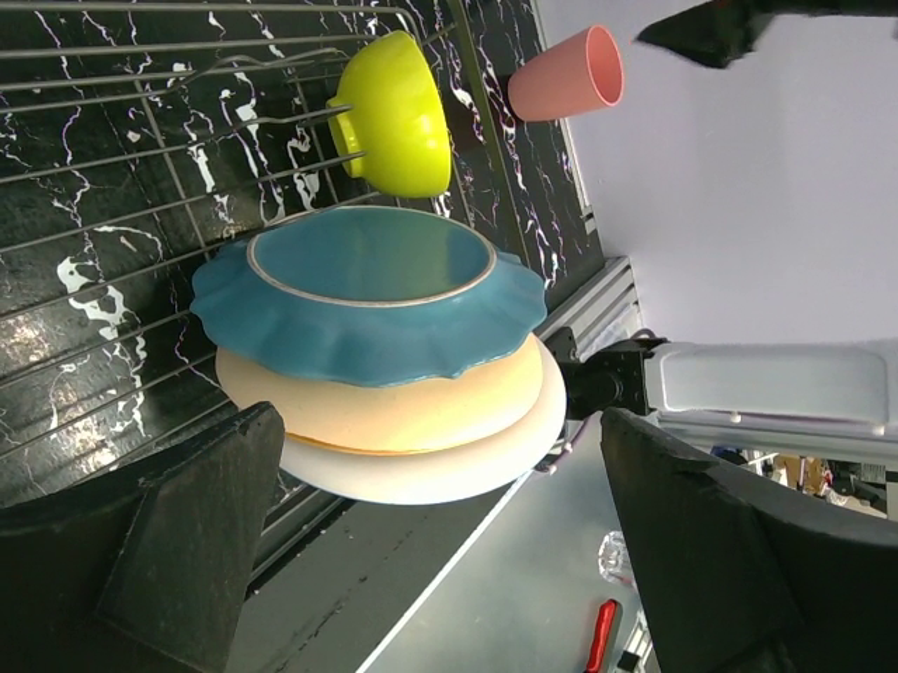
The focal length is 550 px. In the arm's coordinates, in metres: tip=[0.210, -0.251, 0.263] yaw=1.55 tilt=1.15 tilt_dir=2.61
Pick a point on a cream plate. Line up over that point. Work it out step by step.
Cream plate: pixel (428, 414)
Where the gripper would land: (129, 388)
Offset right in the image ≈ 0.084 m
Offset up in the image ≈ -0.009 m
Image right, in the arm's axes = (cos(yaw), sin(yaw)) = (cos(1.55), sin(1.55)) = (0.021, 1.000)
Image up, in the arm's axes = (-sin(yaw), cos(yaw)) = (-1.000, 0.021)
Move = offset right × image right + offset up × image up = 0.084 × (0.021, 1.000) + (-0.009) × (-1.000, 0.021) = (0.011, 0.084) m
Goal = tip + move = (0.210, -0.251) + (0.011, 0.084) = (0.221, -0.167) m
Distance to move = √(0.011² + 0.084²) = 0.085 m
Already lined up (within 0.02 m)? 0.085 ≥ 0.02, so no
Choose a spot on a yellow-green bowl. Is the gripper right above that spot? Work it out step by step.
Yellow-green bowl: pixel (394, 122)
Where the gripper would land: (129, 388)
Offset right in the image ≈ 0.110 m
Offset up in the image ≈ 0.166 m
Image right, in the arm's axes = (cos(yaw), sin(yaw)) = (cos(1.55), sin(1.55)) = (0.021, 1.000)
Image up, in the arm's axes = (-sin(yaw), cos(yaw)) = (-1.000, 0.021)
Move = offset right × image right + offset up × image up = 0.110 × (0.021, 1.000) + 0.166 × (-1.000, 0.021) = (-0.164, 0.113) m
Goal = tip + move = (0.210, -0.251) + (-0.164, 0.113) = (0.046, -0.138) m
Distance to move = √((-0.164)² + 0.113²) = 0.199 m
Lined up (within 0.02 m)? 0.199 ≥ 0.02, so no
